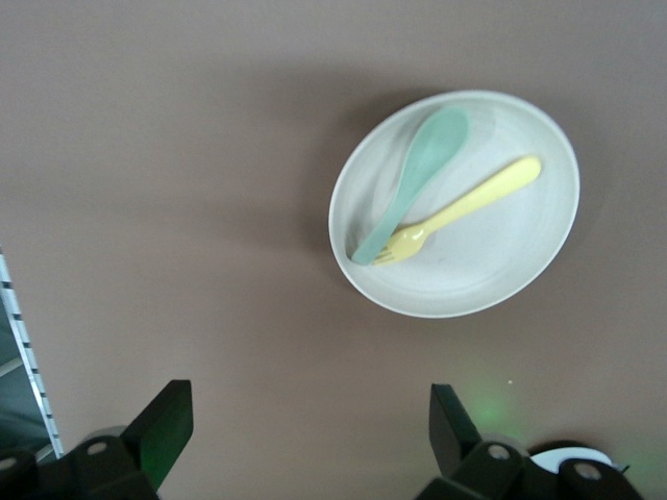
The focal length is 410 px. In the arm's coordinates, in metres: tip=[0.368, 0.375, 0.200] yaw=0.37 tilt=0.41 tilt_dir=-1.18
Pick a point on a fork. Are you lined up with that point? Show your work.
Fork: at (406, 242)
Where the gripper would land: (321, 210)
Gap right in the picture ≈ 0.073 m
Gap up in the picture ≈ -0.026 m
Picture right, in the arm's axes = (cos(yaw), sin(yaw)) = (cos(0.37), sin(0.37)) = (0.932, 0.362)
Picture up, in the arm's axes = (-sin(yaw), cos(yaw)) = (-0.362, 0.932)
Move = gap right * picture right + gap up * picture up = 0.073 * (0.932, 0.362) + (-0.026) * (-0.362, 0.932) = (0.077, 0.002) m
Target = tip + move = (0.368, 0.375) + (0.077, 0.002) = (0.445, 0.377) m
Length of the move = sqrt(0.077^2 + 0.002^2) = 0.077 m
Lined up (within 0.02 m)? 0.077 >= 0.02, so no
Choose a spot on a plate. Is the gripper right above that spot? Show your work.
Plate: at (485, 257)
Where the gripper would land: (321, 210)
Gap right in the picture ≈ 0.150 m
Gap up in the picture ≈ -0.051 m
Picture right, in the arm's axes = (cos(yaw), sin(yaw)) = (cos(0.37), sin(0.37)) = (0.932, 0.362)
Picture up, in the arm's axes = (-sin(yaw), cos(yaw)) = (-0.362, 0.932)
Move = gap right * picture right + gap up * picture up = 0.150 * (0.932, 0.362) + (-0.051) * (-0.362, 0.932) = (0.158, 0.007) m
Target = tip + move = (0.368, 0.375) + (0.158, 0.007) = (0.526, 0.382) m
Length of the move = sqrt(0.158^2 + 0.007^2) = 0.158 m
Lined up (within 0.02 m)? 0.158 >= 0.02, so no
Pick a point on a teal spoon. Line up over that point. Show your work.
Teal spoon: at (441, 135)
Where the gripper would land: (321, 210)
Gap right in the picture ≈ 0.092 m
Gap up in the picture ≈ 0.065 m
Picture right, in the arm's axes = (cos(yaw), sin(yaw)) = (cos(0.37), sin(0.37)) = (0.932, 0.362)
Picture up, in the arm's axes = (-sin(yaw), cos(yaw)) = (-0.362, 0.932)
Move = gap right * picture right + gap up * picture up = 0.092 * (0.932, 0.362) + 0.065 * (-0.362, 0.932) = (0.062, 0.094) m
Target = tip + move = (0.368, 0.375) + (0.062, 0.094) = (0.430, 0.469) m
Length of the move = sqrt(0.062^2 + 0.094^2) = 0.113 m
Lined up to begin with (within 0.02 m)? 0.113 >= 0.02, so no
